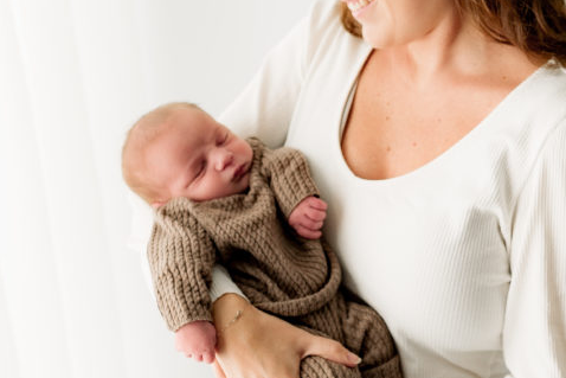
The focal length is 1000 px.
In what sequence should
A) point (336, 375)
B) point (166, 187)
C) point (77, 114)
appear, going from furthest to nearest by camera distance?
point (77, 114), point (166, 187), point (336, 375)

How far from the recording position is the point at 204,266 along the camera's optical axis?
1309mm

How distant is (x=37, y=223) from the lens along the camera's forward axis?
5.49ft

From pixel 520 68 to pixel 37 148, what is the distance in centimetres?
83

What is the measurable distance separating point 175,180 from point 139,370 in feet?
2.88

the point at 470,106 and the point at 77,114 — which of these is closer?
the point at 470,106

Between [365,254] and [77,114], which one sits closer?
[365,254]

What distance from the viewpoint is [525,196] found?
46.9 inches

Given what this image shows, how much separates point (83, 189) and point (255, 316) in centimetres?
70

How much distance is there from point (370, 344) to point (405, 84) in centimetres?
36

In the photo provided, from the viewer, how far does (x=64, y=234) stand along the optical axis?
71.6 inches

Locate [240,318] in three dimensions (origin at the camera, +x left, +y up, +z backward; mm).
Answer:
(51, -161, -1274)

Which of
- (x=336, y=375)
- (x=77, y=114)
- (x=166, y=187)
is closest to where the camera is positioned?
(x=336, y=375)

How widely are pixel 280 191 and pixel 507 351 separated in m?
0.37

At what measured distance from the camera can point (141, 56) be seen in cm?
221

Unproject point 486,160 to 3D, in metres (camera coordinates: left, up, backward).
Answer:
(-0.25, 0.03, -1.21)

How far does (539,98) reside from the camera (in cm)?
120

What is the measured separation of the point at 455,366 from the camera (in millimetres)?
1339

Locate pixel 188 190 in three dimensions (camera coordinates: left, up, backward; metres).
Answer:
(0.13, 0.00, -1.42)

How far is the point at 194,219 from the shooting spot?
1.36 metres

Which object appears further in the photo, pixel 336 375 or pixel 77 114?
pixel 77 114

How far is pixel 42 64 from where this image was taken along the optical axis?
1.78 metres

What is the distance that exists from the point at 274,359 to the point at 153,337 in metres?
1.07
